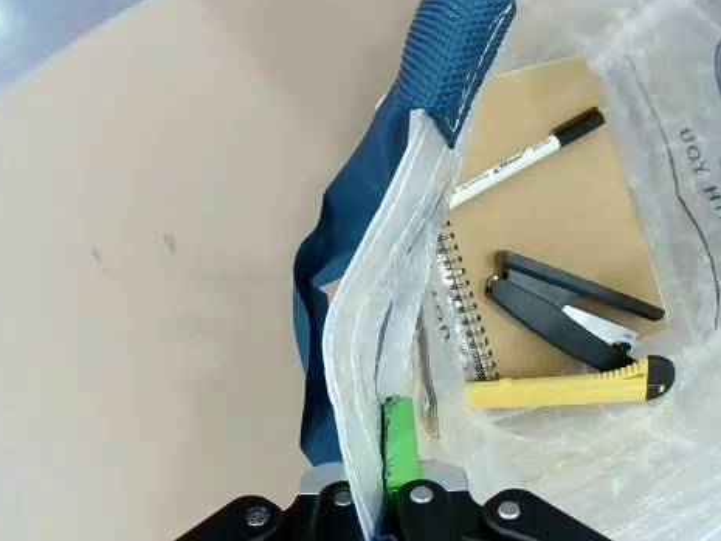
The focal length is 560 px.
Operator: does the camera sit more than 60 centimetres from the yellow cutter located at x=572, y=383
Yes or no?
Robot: no
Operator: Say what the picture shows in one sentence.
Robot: A gripper is at the edge of a translucent bag with a blue strap, which holds a spiral notebook, a marker, a black stapler and a yellow utility knife.
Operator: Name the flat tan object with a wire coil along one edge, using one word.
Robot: Notebook
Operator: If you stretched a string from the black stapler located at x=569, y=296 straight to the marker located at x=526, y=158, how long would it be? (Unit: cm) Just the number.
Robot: 9.6
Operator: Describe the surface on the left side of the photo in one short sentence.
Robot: It is a plain, smooth beige surface with a few small dark marks.
